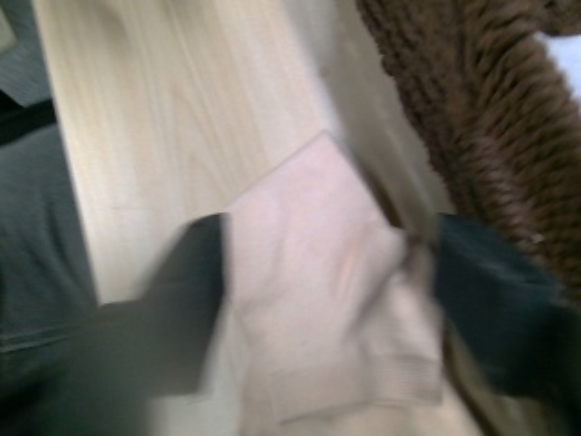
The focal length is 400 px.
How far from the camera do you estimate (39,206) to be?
0.30 metres

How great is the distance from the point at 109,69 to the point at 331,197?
0.498ft

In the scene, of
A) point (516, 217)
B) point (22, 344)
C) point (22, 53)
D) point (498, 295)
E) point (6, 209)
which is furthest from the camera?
point (22, 53)

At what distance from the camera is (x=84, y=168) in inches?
8.72

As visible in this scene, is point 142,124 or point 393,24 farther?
point 142,124

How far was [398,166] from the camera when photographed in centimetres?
19.0

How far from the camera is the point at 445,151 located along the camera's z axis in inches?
6.37

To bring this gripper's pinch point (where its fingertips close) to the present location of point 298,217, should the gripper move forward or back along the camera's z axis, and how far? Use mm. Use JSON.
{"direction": "forward", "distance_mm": 82}

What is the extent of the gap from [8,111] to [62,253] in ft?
0.97

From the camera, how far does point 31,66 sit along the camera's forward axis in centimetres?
106.6

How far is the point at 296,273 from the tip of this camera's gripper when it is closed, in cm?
8.0

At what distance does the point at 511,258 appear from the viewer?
0.07 m

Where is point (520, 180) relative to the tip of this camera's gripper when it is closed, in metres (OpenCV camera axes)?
(0.046, -0.015, -0.017)

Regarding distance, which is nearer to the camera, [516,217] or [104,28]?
[516,217]

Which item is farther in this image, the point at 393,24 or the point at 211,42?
the point at 211,42

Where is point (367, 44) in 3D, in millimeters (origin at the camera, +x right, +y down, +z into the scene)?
(40, -90, 204)

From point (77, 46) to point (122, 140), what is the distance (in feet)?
0.24

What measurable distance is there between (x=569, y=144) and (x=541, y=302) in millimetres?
32

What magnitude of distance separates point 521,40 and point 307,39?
15.1cm

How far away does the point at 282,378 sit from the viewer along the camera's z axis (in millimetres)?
172

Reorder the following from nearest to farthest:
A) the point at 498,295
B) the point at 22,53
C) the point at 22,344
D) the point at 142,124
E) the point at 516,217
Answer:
the point at 498,295
the point at 516,217
the point at 142,124
the point at 22,344
the point at 22,53

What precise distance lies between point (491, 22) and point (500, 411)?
15.6 centimetres

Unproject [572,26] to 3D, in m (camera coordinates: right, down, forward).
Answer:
(0.132, -0.089, 0.181)

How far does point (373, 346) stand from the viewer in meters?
0.17

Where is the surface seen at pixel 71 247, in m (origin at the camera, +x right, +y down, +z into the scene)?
(-0.165, 0.023, 0.299)

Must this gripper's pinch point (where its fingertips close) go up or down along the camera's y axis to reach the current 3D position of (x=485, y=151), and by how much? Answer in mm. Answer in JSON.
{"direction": "up", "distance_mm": 26}

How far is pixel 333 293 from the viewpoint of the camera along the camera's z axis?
0.591ft
